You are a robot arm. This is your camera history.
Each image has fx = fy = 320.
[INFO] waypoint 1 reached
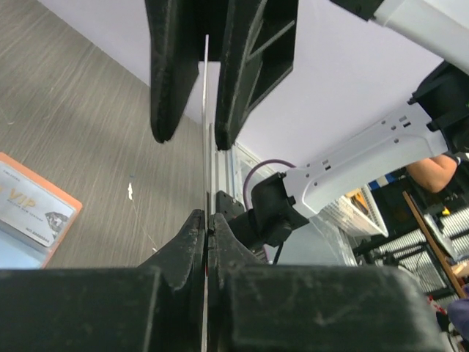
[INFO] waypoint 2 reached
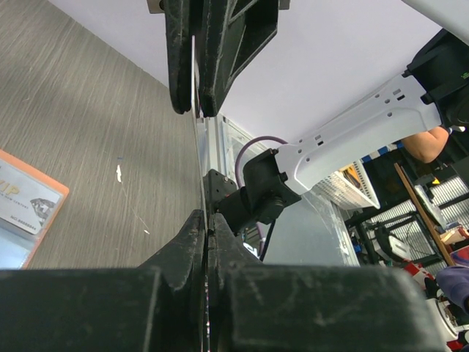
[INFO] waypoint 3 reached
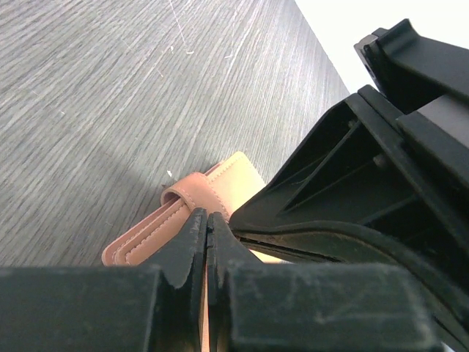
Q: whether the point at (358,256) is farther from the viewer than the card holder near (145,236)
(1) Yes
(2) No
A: 2
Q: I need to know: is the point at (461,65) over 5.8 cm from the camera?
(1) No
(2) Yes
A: 2
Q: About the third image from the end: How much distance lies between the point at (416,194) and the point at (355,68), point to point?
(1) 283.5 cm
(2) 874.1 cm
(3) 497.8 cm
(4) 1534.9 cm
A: 1
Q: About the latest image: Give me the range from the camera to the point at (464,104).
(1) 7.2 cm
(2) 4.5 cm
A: 1
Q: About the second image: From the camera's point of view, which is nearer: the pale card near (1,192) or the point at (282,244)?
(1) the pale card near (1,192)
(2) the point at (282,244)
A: 1
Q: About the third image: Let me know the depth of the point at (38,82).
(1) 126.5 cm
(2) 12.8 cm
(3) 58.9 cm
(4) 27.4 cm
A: 2
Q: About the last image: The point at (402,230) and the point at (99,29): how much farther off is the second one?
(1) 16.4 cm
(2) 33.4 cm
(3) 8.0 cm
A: 3
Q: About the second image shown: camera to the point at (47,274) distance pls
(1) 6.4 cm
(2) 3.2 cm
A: 2
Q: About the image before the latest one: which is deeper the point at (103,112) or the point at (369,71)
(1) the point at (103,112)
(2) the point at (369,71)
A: 2
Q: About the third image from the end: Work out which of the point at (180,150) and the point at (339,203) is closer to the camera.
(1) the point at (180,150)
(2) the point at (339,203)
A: 1
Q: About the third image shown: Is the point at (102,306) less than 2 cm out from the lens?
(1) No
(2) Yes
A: 1
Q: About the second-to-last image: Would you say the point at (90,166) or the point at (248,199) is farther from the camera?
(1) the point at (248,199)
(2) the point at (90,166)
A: 1
